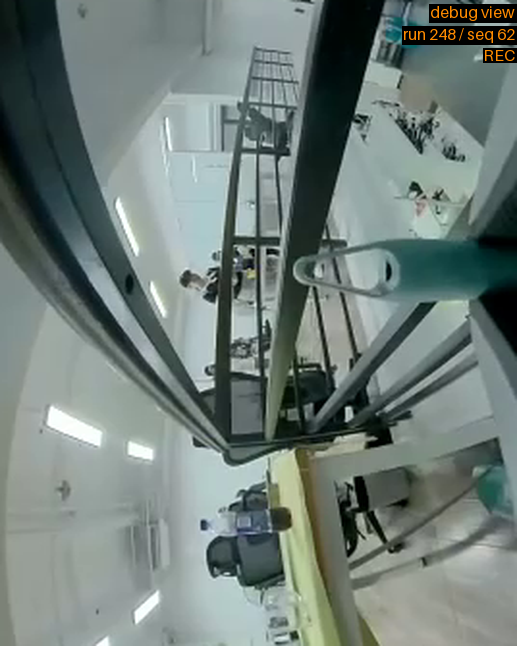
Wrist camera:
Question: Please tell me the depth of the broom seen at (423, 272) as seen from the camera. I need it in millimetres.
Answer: 79 mm

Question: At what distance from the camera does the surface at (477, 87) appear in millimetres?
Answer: 2627 mm

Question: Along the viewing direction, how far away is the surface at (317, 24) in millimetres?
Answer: 94 mm

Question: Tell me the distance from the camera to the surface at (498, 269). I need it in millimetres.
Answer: 76 mm

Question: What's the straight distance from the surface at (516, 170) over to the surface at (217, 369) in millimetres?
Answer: 1543 mm

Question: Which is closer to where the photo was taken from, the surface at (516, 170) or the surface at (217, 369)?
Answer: the surface at (516, 170)

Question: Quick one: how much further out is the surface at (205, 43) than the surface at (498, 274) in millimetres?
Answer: 4134 mm

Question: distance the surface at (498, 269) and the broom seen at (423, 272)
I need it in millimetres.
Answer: 31 mm

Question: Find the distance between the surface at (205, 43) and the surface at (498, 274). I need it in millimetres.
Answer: 6844 mm

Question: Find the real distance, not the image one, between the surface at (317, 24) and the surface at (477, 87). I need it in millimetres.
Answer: 5236 mm

